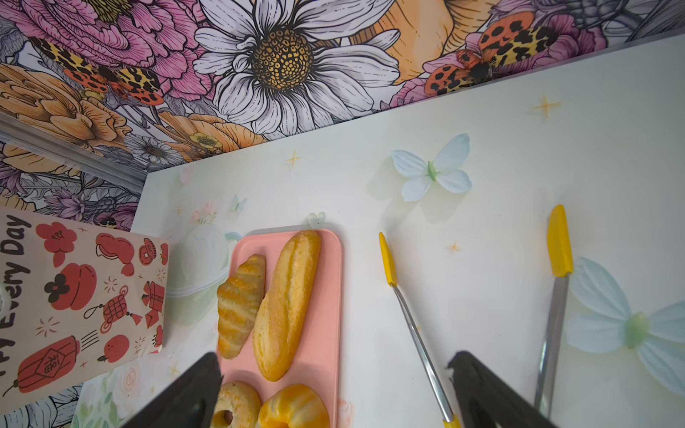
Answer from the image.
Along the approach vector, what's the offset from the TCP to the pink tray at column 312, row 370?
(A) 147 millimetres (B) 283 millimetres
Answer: A
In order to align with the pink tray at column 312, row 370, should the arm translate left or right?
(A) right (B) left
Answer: B
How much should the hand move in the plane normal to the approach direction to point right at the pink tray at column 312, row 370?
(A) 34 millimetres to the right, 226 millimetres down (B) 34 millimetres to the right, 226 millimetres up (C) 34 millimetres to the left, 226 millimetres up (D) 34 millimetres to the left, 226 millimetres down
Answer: D
